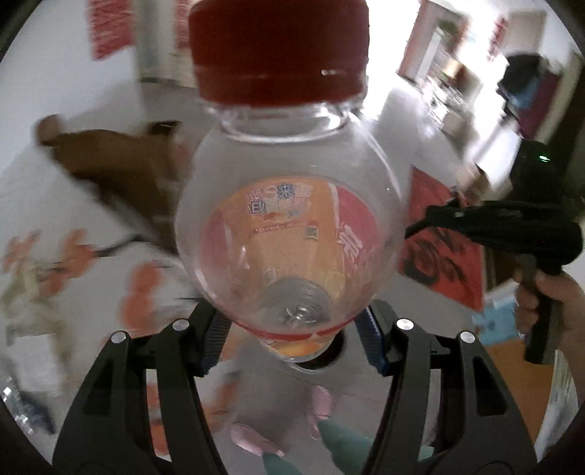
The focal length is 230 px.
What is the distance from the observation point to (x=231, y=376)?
8.55 inches

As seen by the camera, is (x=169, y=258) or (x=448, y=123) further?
(x=448, y=123)

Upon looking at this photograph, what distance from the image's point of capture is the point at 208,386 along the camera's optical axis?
198mm

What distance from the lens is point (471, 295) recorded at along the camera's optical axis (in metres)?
1.139

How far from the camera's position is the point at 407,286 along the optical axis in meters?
1.127

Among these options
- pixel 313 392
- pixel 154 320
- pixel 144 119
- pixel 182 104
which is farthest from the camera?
pixel 182 104

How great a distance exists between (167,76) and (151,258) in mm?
3178

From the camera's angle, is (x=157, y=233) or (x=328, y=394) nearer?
(x=157, y=233)

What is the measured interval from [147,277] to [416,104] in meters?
4.286

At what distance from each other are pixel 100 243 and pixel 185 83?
9.212ft

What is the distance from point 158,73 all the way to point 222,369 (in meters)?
3.555

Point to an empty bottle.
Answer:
(289,234)

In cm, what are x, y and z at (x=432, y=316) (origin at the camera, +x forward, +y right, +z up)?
(103.5, 78.6, -49.6)

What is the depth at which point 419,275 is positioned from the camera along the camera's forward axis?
117.7cm

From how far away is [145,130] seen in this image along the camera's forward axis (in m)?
1.101

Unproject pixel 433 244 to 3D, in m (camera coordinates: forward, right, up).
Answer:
(1.332, 0.954, -0.105)

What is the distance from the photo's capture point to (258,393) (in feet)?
2.447

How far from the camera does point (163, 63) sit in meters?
1.987
